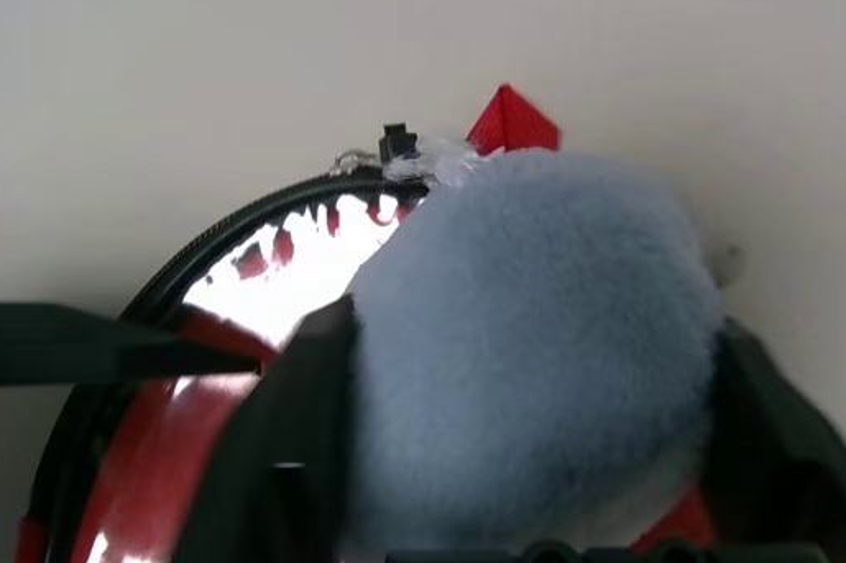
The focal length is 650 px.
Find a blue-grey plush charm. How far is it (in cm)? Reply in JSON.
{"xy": [541, 306], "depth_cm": 10.5}
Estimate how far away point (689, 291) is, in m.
0.111
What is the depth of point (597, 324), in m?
0.104
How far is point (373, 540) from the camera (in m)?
0.097
